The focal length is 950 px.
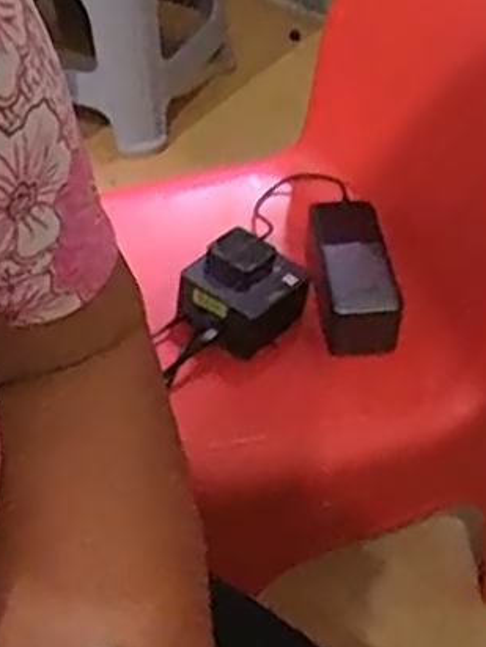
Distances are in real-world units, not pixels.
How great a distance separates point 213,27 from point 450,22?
30.05 inches

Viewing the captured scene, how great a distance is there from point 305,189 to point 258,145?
76.5cm

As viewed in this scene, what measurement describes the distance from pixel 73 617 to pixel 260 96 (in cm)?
132.0

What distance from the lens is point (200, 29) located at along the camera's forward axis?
139.5 cm

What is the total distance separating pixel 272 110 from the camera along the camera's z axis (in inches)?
60.99

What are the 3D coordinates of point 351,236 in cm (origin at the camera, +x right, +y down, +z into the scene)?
(8.6, -6.8, 75.4)

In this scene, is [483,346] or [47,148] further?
[483,346]

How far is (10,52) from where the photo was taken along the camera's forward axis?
0.850 feet

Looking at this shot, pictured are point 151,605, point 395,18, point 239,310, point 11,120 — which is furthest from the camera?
point 395,18

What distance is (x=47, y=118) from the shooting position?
27.9 cm

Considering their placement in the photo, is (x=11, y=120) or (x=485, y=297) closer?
(x=11, y=120)

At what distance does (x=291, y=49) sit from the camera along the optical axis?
1516 mm

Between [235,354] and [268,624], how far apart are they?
0.326 m

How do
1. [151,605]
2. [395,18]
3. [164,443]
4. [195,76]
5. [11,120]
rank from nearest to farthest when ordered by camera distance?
[11,120] → [151,605] → [164,443] → [395,18] → [195,76]

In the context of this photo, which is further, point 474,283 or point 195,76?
point 195,76

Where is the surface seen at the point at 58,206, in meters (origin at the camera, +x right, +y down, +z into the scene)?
(-0.056, -0.035, 0.296)

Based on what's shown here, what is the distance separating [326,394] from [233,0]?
1029 millimetres

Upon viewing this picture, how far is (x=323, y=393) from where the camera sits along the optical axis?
2.279 ft

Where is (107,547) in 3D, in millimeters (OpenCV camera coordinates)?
(-46, 77, 323)

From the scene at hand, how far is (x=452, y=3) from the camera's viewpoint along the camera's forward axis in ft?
2.325

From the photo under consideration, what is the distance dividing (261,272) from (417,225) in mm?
130

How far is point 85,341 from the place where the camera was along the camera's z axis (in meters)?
0.356

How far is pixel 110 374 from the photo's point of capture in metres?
0.355
